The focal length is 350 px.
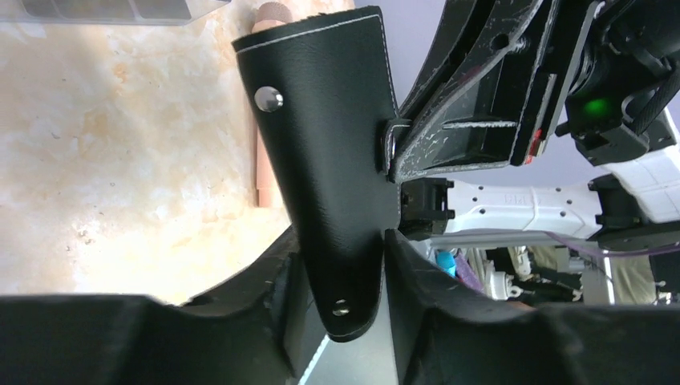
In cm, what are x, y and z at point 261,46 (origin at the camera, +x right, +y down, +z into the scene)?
(-2.1, -3.7, 8.7)

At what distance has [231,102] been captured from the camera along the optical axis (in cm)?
36.8

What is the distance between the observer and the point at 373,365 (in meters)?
0.57

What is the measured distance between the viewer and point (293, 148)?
0.10 meters

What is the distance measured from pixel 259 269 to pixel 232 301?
0.02m

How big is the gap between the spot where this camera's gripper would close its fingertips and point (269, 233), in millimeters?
265

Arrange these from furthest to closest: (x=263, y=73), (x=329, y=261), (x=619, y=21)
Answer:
(x=619, y=21)
(x=329, y=261)
(x=263, y=73)

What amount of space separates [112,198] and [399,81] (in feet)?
2.12

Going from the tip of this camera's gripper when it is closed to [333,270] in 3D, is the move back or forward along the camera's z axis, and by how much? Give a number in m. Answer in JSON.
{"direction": "back", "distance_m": 0.033}

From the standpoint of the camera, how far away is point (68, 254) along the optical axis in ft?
0.74

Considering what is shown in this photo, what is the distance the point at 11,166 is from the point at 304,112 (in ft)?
0.73

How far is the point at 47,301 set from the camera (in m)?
0.03

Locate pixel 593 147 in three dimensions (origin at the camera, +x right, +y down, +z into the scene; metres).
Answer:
(0.190, -0.035, 0.263)

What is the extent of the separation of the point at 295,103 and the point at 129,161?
0.23 metres

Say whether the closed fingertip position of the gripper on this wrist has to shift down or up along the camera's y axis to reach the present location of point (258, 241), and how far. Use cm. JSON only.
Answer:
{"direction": "down", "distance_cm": 3.4}

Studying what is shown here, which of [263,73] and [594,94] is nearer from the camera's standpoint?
[263,73]

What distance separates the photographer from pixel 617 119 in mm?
242

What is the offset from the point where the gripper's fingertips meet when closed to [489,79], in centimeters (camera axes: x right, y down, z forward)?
(7.5, -7.8, 3.0)

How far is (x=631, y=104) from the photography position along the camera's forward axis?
9.63 inches

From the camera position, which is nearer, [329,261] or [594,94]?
[329,261]

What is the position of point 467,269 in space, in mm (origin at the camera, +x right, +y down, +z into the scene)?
(352, 221, 1001)

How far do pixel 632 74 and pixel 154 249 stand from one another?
371 mm

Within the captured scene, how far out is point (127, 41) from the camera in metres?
0.28

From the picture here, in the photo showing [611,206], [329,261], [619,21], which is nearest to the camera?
[329,261]

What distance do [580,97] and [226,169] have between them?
313 mm

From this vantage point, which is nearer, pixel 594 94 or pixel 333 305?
pixel 333 305

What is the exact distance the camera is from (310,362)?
1.394 ft
